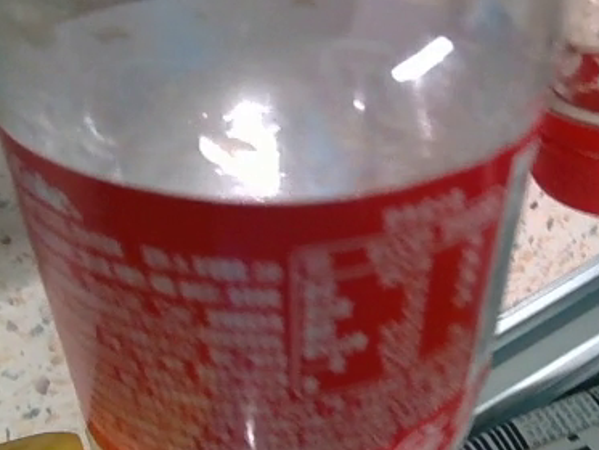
The vector from the surface at column 114, row 354 to the bottle seen at column 278, row 322 has a length of 1.9 cm.
As the crow flies, the surface at column 545, row 323 to the surface at column 15, row 282 is 14.8 cm.
Out of the bottle seen at column 278, row 322 and the surface at column 582, row 400, the one further from the camera is the surface at column 582, row 400.
Along the camera's viewing axis, the surface at column 114, row 354 is 6.4 cm out.
The camera sees the surface at column 596, row 355 at a depth of 19.9 cm.
From the surface at column 596, row 355 to the surface at column 24, row 304 it is 17.2 cm.
In this image, the depth of the surface at column 15, row 282 is roughly 11.2 cm.
As the crow flies, the surface at column 582, row 400 to the surface at column 529, row 275 is 6.4 cm.
